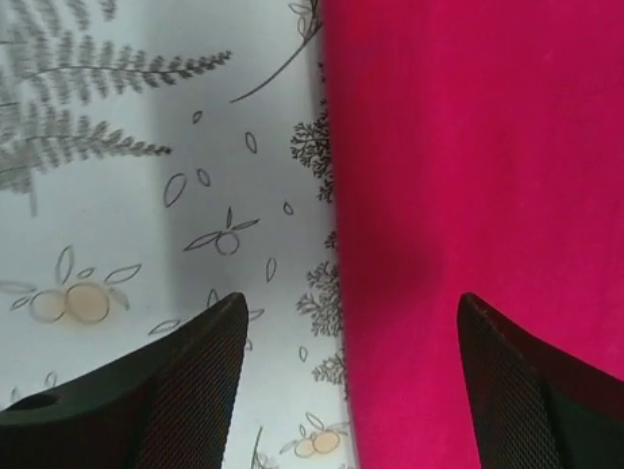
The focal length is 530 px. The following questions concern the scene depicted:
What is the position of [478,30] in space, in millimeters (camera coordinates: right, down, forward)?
(43, -52, 132)

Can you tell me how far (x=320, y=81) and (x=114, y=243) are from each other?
69mm

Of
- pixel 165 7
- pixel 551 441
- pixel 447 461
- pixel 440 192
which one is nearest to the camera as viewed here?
pixel 551 441

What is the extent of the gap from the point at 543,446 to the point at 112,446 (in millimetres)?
63

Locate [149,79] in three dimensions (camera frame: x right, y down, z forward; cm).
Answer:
(-3.8, -3.7, 12.9)

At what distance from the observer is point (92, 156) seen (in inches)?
5.28

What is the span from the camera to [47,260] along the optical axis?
0.470 ft

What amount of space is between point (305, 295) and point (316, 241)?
0.060ft

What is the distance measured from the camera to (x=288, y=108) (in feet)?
0.45

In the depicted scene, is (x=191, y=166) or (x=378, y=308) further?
(x=378, y=308)

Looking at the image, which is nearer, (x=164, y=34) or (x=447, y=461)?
(x=164, y=34)

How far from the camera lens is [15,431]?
0.173 feet

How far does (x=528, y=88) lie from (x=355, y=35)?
51 mm

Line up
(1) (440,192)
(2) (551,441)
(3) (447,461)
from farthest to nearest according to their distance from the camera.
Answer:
(3) (447,461)
(1) (440,192)
(2) (551,441)

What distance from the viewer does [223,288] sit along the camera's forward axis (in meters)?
0.16

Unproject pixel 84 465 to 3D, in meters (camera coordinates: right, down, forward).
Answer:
(-0.027, 0.028, 0.065)

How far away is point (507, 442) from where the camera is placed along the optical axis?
3.91 inches

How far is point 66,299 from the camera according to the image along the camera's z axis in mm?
149

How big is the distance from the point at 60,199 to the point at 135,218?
0.02m

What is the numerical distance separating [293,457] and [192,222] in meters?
0.10

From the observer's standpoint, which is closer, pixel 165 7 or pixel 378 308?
pixel 165 7

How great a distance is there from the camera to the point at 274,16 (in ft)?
0.42

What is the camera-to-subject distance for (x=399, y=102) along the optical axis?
13.6 cm
